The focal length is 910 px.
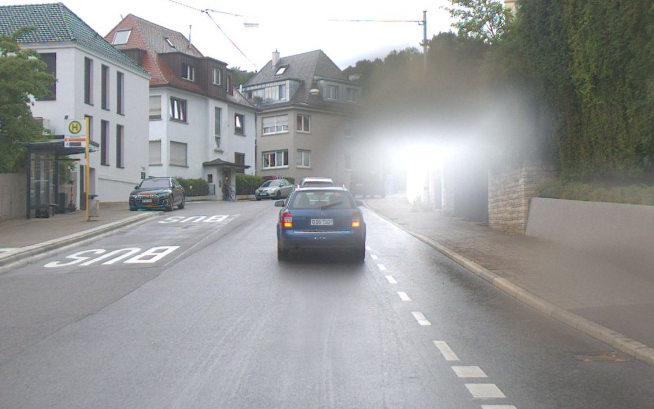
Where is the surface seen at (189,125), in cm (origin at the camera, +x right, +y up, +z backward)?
(-999, 543, -6564)

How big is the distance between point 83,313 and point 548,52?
41.5ft

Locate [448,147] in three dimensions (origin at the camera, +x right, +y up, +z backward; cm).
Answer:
(468, 209, -3473)

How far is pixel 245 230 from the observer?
2580cm

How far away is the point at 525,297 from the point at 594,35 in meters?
6.70

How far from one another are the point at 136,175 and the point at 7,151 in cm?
2034

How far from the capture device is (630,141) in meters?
16.3

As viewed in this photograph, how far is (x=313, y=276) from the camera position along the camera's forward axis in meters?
14.7

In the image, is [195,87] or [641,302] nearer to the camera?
[641,302]

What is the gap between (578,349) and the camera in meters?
8.59

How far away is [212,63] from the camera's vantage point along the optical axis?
68399 mm

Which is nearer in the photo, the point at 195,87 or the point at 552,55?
the point at 552,55

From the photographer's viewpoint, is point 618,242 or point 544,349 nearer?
point 544,349

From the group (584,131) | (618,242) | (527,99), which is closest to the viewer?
(618,242)

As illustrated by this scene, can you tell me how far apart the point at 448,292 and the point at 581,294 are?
1915 mm

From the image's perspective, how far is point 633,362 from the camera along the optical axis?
8072 mm

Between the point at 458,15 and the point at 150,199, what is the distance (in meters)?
19.5

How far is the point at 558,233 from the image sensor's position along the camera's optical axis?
1974 cm

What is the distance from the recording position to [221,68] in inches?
2756

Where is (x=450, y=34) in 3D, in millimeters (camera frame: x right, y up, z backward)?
(3703, 4854, -27072)

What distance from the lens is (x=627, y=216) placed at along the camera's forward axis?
1561cm

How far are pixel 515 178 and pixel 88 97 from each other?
3024cm

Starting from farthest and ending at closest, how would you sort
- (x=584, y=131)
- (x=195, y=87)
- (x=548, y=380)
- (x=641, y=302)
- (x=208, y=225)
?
(x=195, y=87), (x=208, y=225), (x=584, y=131), (x=641, y=302), (x=548, y=380)
